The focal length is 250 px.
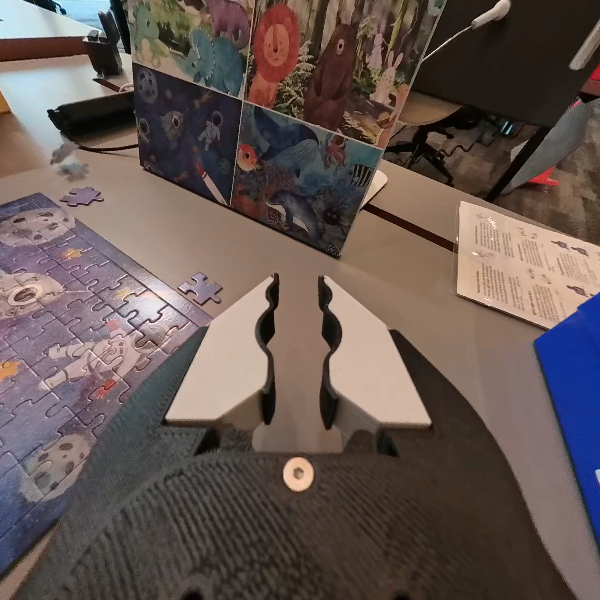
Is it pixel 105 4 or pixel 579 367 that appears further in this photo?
pixel 105 4

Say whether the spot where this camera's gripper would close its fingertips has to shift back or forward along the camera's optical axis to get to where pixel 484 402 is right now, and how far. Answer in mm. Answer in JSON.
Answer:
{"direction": "forward", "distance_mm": 51}

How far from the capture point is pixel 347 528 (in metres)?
0.043

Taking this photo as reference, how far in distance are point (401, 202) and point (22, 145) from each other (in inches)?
20.85

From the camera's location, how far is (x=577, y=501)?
170 mm

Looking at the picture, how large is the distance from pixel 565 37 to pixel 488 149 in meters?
3.088

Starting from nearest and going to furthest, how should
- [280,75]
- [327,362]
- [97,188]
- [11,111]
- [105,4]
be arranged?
[327,362], [280,75], [97,188], [11,111], [105,4]

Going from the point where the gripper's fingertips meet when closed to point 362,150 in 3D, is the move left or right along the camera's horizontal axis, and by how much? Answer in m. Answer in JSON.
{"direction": "right", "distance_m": 0.056}

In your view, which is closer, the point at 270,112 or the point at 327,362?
the point at 327,362

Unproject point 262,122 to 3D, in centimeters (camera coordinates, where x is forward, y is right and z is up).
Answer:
(25.2, -3.8, 17.8)

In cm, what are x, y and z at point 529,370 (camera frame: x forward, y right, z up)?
(22.8, 20.9, -6.4)

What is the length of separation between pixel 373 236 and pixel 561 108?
0.582ft

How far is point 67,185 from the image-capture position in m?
0.302

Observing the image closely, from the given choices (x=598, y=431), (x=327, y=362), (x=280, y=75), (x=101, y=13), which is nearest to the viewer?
(x=327, y=362)

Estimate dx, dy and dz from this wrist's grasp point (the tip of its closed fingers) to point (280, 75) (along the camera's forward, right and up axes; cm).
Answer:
(7.5, -1.8, 18.9)

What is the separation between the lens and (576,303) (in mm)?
287

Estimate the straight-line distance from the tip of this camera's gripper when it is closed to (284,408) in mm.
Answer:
98

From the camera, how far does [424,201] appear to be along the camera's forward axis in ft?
1.271

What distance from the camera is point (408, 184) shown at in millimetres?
412

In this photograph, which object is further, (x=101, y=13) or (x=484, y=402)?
(x=101, y=13)

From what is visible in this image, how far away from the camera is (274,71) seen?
0.749ft

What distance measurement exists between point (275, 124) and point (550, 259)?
386 millimetres

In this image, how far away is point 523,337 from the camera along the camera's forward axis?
0.820 feet

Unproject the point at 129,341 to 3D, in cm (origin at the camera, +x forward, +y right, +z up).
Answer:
(19.7, -13.3, -3.3)

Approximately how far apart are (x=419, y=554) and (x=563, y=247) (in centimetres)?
48.6

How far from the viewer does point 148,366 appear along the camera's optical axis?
7.39 inches

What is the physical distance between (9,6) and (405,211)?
1167mm
